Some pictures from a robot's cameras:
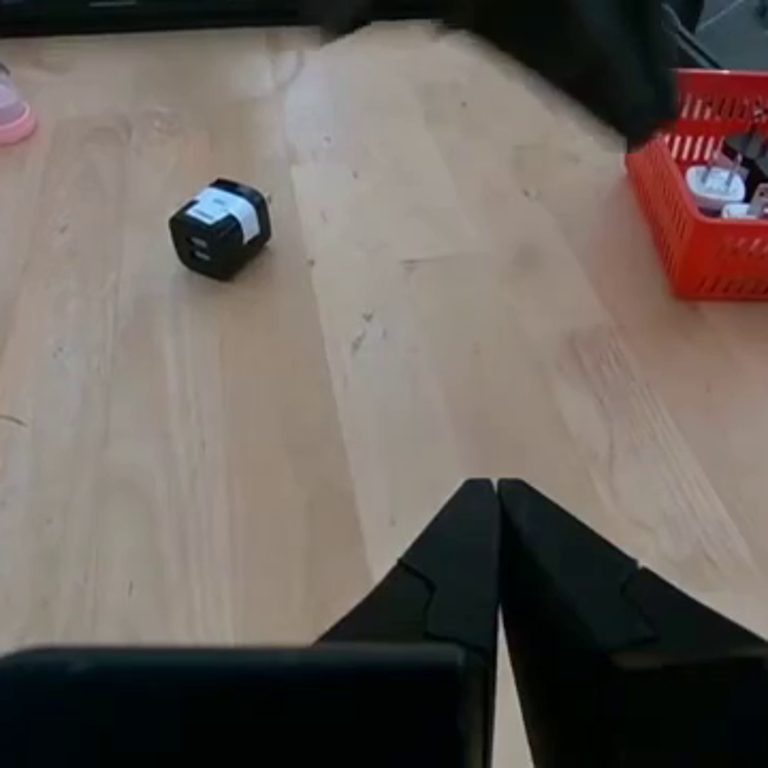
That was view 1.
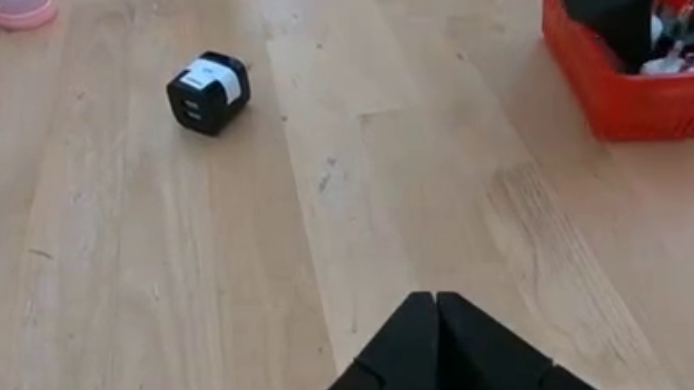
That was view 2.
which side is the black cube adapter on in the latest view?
left
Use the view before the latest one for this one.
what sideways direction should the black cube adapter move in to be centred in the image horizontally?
right
